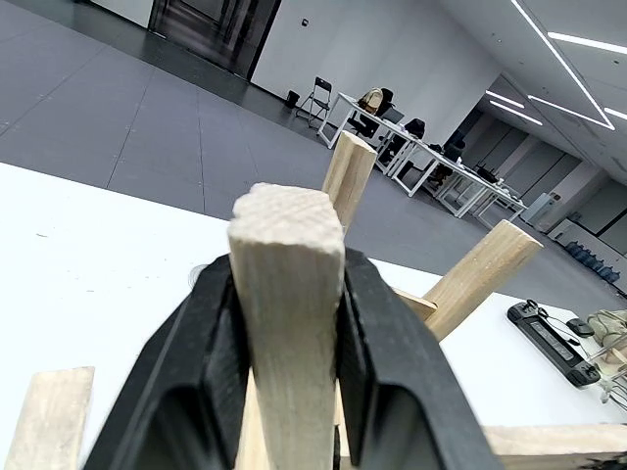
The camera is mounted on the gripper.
Question: what depth is the spot at pixel (60, 449) at
Answer in a sentence.
Answer: In camera coordinates, the spot at pixel (60, 449) has a depth of 17.6 cm.

Question: Along the viewing direction, how far away is the spot at pixel (326, 354)? Answer in a sentence.
Answer: From where the picture was taken, the spot at pixel (326, 354) is about 7.3 cm away.

Question: Calculate the distance from the spot at pixel (58, 298) to the spot at pixel (326, 354). Reply in plain English.
Answer: Straight-line distance, the spot at pixel (58, 298) to the spot at pixel (326, 354): 28.6 cm.

Question: Less than 50 cm between the lens and the spot at pixel (58, 298)?
Answer: Yes

Question: How long would a straight line from the spot at pixel (206, 275) to the spot at pixel (419, 328) be? Answer in a sentence.
Answer: The distance from the spot at pixel (206, 275) to the spot at pixel (419, 328) is 4.9 cm.

Question: Which one is more distant from the lens: the spot at pixel (129, 293) or the spot at pixel (419, 328)? Answer in a sentence.
Answer: Out of the spot at pixel (129, 293) and the spot at pixel (419, 328), the one further from the camera is the spot at pixel (129, 293).

